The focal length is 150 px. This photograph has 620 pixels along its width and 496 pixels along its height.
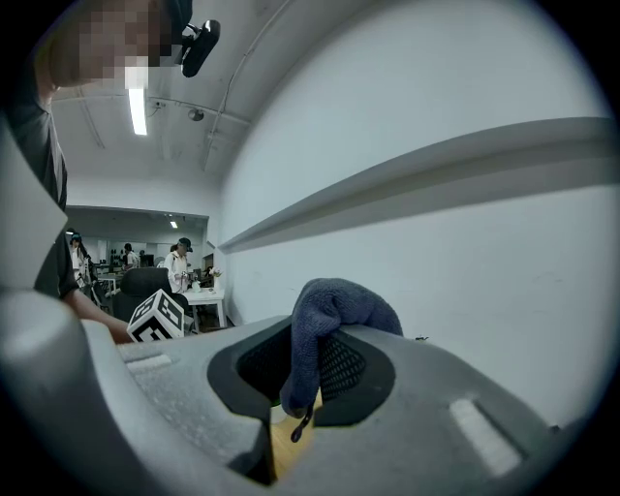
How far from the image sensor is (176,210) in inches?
82.66

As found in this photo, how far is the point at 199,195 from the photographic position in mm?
2382

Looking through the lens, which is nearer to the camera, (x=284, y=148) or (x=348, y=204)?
(x=348, y=204)

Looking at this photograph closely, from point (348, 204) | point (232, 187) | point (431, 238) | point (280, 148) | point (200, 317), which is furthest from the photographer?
point (200, 317)

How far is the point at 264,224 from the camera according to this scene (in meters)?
1.10

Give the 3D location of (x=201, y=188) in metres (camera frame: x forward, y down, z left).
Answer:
(2.409, -1.130, 2.111)

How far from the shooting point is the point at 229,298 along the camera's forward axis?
2320 mm

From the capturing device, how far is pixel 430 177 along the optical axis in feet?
1.33

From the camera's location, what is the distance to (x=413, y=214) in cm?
45.9

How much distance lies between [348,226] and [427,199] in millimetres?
351

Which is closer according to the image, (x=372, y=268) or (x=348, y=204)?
(x=372, y=268)

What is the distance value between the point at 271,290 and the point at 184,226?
5.39 m

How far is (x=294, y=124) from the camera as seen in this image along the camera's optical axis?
30.86 inches

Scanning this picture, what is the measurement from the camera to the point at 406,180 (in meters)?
0.47

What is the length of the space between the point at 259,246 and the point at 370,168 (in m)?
1.22

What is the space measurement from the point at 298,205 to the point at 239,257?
1.45 metres

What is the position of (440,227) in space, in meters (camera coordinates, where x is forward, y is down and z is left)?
(0.389, -0.061, -0.442)

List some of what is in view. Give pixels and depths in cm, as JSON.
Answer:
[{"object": "cloth", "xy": [329, 304], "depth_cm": 8.0}]
